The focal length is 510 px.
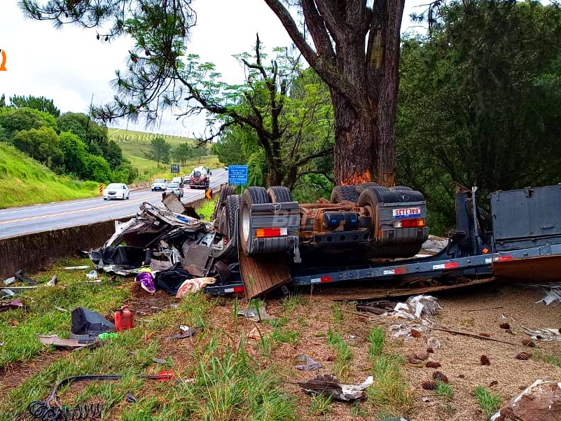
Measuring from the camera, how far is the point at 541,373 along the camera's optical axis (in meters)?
4.22

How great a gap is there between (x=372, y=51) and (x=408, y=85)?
956 cm

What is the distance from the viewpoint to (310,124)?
19.3 meters

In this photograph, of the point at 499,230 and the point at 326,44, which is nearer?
the point at 499,230

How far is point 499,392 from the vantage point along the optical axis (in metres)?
3.83

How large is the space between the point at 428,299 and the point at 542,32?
39.0 ft

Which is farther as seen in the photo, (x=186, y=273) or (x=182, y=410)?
(x=186, y=273)

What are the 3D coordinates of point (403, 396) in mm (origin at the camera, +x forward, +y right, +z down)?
(3702, 902, 1358)

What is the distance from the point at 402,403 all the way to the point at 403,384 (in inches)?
12.7

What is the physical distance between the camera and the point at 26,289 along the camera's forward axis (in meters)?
8.41

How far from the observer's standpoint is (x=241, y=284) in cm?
763

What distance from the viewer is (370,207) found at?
281 inches

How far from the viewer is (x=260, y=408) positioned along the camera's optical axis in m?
3.47

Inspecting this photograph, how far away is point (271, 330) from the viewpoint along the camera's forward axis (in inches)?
226

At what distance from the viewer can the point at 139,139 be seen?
41.9ft

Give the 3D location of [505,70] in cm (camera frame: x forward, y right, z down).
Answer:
(1615, 719, -448)

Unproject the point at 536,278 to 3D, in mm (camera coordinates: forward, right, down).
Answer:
(6439, 3268, 866)

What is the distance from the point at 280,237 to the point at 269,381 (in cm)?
293

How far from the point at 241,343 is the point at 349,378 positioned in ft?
3.07

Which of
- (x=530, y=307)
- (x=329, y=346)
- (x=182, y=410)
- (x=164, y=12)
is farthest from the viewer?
(x=164, y=12)

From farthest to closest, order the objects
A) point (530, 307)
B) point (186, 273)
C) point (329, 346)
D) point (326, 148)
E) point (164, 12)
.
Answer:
point (326, 148)
point (164, 12)
point (186, 273)
point (530, 307)
point (329, 346)

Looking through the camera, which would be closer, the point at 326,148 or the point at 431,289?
the point at 431,289

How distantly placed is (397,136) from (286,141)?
180 inches
